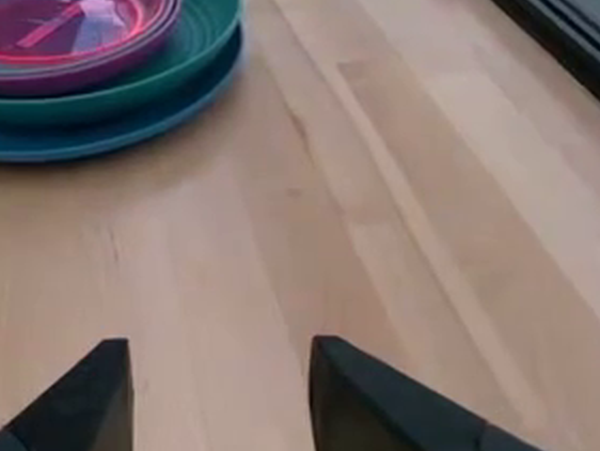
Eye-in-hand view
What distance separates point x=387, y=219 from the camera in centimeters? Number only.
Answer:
39.4
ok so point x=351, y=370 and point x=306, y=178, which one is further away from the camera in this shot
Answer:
point x=306, y=178
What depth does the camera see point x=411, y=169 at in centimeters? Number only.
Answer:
42.7
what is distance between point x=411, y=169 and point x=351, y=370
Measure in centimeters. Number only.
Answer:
34.2
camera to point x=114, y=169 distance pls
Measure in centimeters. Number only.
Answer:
40.4
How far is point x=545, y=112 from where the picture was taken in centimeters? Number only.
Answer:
48.3
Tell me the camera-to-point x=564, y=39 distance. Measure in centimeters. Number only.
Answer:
52.7
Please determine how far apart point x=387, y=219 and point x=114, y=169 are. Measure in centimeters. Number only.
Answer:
15.8
